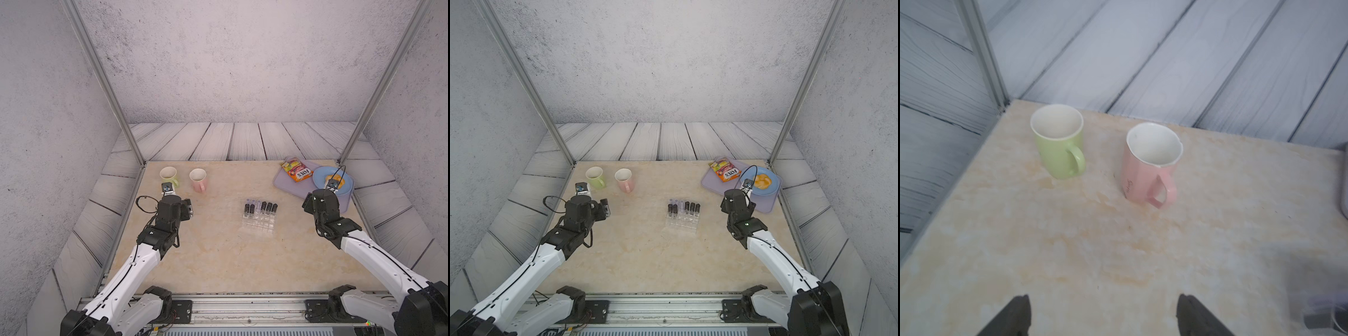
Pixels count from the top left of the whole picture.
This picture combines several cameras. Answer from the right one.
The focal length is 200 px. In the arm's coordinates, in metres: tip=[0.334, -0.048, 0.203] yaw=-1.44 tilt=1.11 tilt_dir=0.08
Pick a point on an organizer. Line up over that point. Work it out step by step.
Organizer: at (1330, 320)
Where the gripper would land: (1084, 328)
Error right in the picture ≈ 0.279 m
Error up in the picture ≈ 0.004 m
Picture right, in the arm's axes = (cos(yaw), sin(yaw)) = (cos(-1.44), sin(-1.44)) = (0.130, -0.991)
Picture up, in the arm's axes = (-sin(yaw), cos(yaw)) = (0.991, 0.130)
Move = error right · picture right + error up · picture up = 0.279 · (0.130, -0.991) + 0.004 · (0.991, 0.130) = (0.040, -0.276) m
Target = tip + move = (0.334, -0.048) + (0.040, -0.276) = (0.374, -0.324) m
Length of the move = √(0.040² + (-0.276)²) = 0.279 m
Lined up already (within 0.02 m)? 0.279 ≥ 0.02, so no
